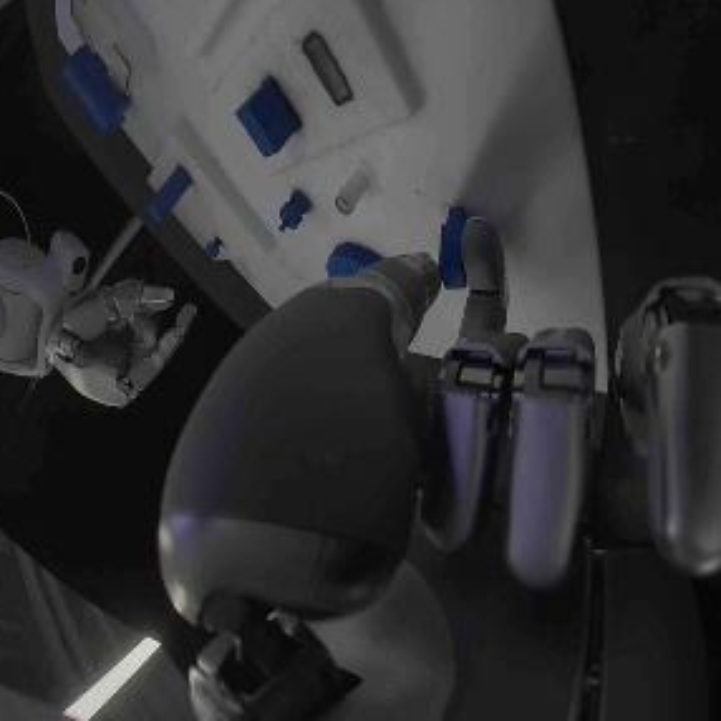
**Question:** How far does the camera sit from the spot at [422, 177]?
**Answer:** 13.4 centimetres

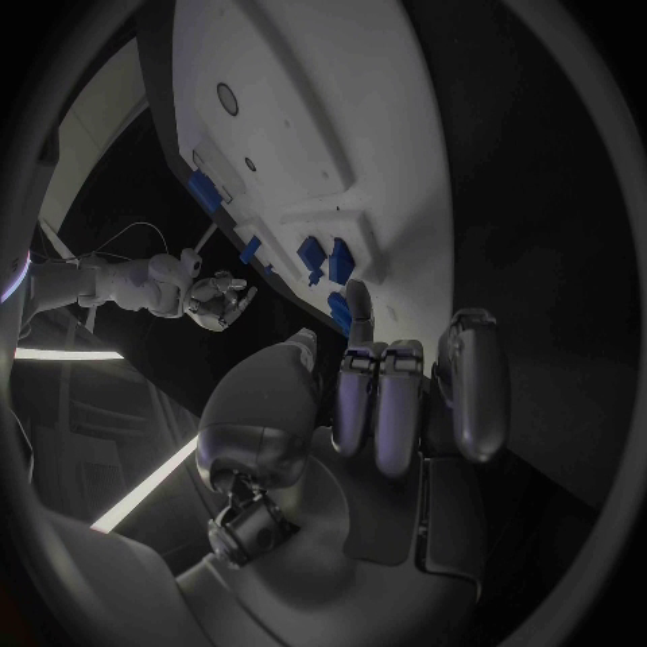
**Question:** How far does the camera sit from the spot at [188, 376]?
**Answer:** 113.7 centimetres

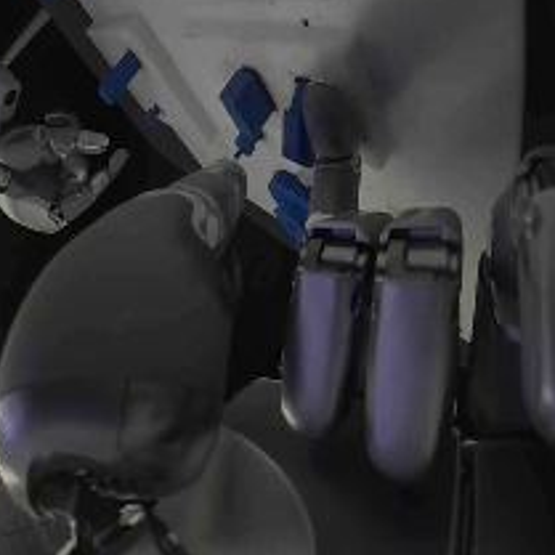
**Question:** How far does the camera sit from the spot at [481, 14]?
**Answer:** 6.9 centimetres

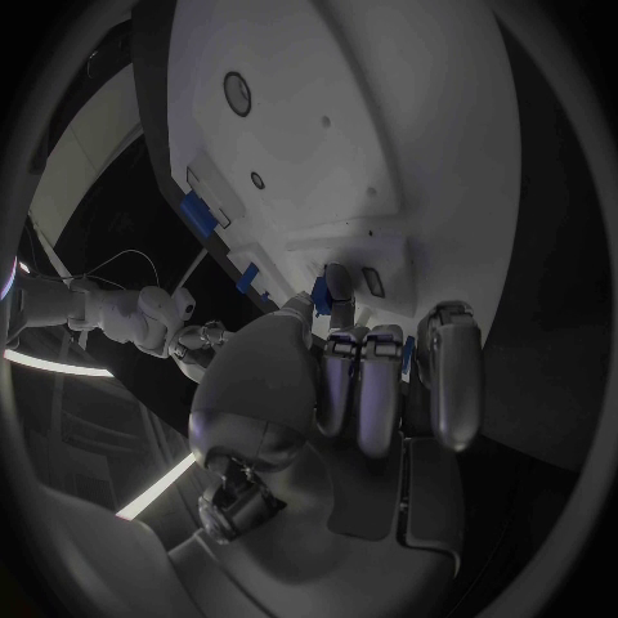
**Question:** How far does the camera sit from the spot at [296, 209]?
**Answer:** 11.0 centimetres

